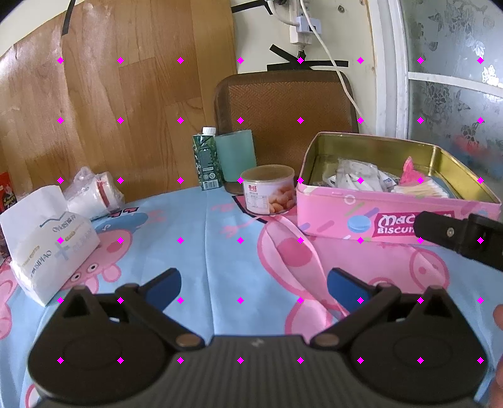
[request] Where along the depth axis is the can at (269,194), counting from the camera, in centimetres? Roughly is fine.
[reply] I'd estimate 34 centimetres.
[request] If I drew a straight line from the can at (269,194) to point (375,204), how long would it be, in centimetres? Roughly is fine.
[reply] roughly 15 centimetres
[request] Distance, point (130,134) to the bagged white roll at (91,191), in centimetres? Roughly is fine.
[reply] Just about 16 centimetres.
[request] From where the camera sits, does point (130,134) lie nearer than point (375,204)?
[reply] nope
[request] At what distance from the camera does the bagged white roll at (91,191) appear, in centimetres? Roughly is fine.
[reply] Depth: 39 centimetres.
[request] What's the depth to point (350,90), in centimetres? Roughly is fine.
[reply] 53 centimetres.
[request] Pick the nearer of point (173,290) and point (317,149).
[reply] Going with point (173,290).
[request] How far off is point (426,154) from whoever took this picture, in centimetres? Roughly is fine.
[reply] It's about 43 centimetres away.
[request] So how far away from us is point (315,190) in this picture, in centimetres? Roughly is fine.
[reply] It's about 26 centimetres away.
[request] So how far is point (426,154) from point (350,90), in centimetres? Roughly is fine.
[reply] That's roughly 26 centimetres.
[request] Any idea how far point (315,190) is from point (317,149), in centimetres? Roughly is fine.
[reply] Around 26 centimetres, point to point.
